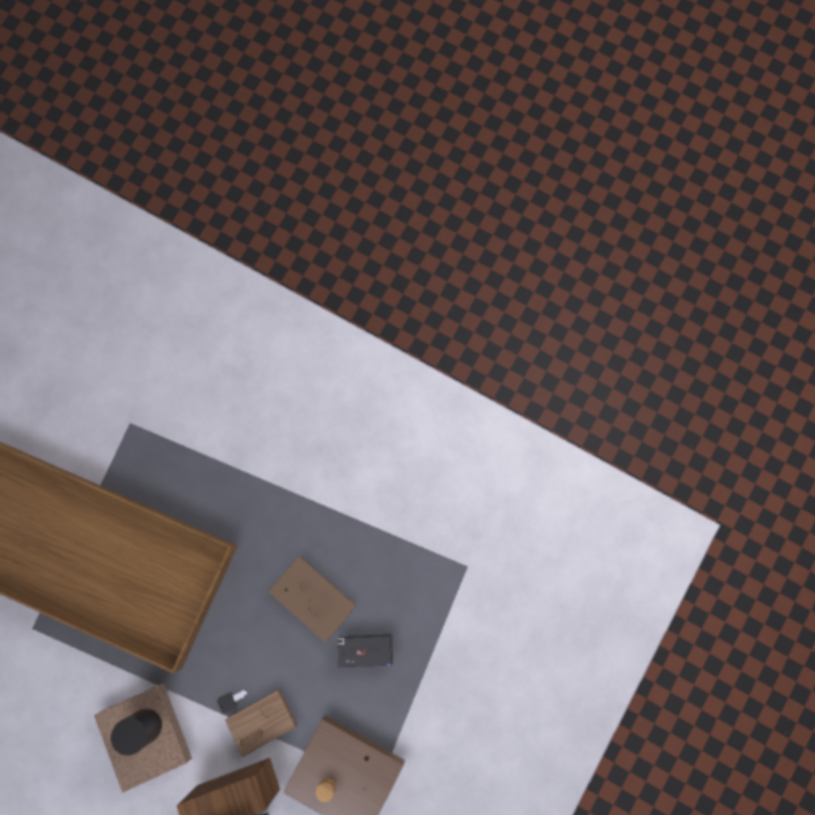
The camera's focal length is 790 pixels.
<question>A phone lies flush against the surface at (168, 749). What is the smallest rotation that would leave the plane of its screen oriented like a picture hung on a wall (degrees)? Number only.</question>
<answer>90</answer>
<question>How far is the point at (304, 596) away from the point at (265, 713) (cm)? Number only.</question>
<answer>16.0</answer>
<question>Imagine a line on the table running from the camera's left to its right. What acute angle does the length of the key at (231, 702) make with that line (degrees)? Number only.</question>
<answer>27</answer>
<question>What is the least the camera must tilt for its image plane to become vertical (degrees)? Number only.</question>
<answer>81</answer>
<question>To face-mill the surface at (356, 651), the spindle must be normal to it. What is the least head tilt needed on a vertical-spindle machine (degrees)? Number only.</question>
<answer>0</answer>
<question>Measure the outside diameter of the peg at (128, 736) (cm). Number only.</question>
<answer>4.5</answer>
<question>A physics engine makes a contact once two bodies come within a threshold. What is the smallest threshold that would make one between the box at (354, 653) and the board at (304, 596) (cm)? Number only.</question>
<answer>0.9</answer>
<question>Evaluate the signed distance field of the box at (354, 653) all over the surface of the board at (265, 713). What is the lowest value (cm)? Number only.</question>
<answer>8.7</answer>
